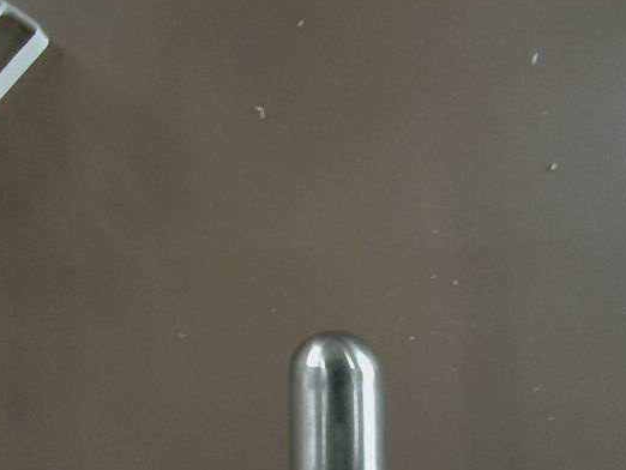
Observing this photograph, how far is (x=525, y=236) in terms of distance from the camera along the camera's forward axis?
13.56 inches

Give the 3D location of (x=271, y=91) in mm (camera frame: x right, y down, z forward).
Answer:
(-26, -89, 345)

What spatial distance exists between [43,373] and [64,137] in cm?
13.6

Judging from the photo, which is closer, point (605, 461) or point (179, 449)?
point (179, 449)

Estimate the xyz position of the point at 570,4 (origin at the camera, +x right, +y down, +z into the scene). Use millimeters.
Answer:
(172, -155, 380)

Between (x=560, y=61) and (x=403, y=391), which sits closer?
(x=403, y=391)

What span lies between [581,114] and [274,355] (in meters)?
0.248

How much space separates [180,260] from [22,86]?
0.142 m

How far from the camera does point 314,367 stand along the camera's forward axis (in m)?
0.124

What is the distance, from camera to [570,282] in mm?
342

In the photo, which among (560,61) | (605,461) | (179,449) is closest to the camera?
(179,449)

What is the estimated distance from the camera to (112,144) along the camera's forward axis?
0.328m

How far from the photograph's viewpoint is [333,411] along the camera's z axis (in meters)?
0.120

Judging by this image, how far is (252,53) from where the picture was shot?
0.349 m

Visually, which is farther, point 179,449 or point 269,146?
point 269,146

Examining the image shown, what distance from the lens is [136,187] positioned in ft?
1.066

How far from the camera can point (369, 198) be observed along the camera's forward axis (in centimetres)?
33.9

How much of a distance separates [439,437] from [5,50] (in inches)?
13.42

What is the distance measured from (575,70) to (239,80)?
21.9 cm

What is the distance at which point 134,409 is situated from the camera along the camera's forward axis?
301mm

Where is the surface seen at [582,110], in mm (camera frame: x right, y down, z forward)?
(173, -80, 365)

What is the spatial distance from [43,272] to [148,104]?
11.5 cm

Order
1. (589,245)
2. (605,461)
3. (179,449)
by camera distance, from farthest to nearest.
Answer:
(589,245) > (605,461) > (179,449)
